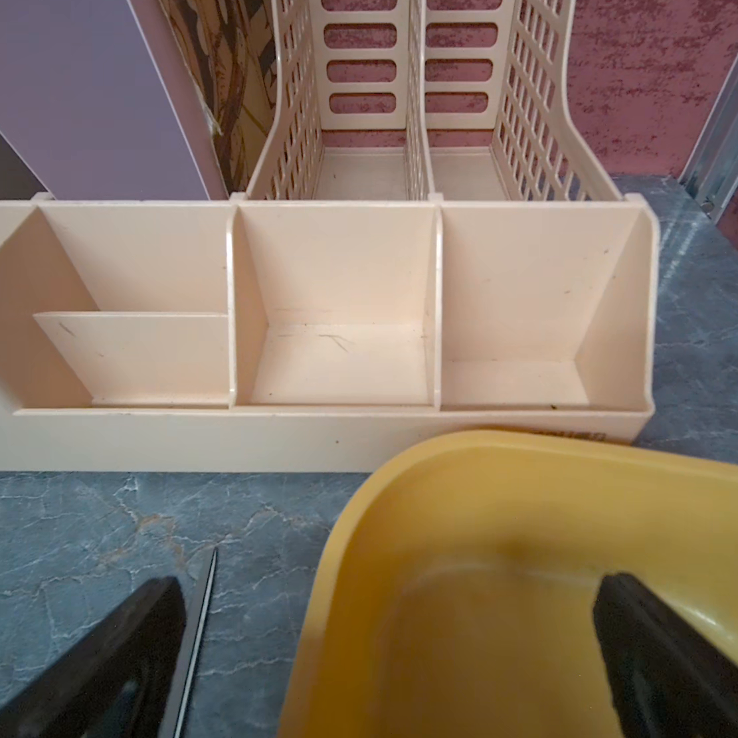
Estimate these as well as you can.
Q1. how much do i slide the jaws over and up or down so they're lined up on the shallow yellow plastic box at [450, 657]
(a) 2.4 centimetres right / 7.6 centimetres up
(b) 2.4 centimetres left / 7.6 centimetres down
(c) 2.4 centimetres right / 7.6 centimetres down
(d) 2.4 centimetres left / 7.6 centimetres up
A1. c

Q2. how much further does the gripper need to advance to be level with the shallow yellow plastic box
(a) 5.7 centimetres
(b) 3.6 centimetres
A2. b

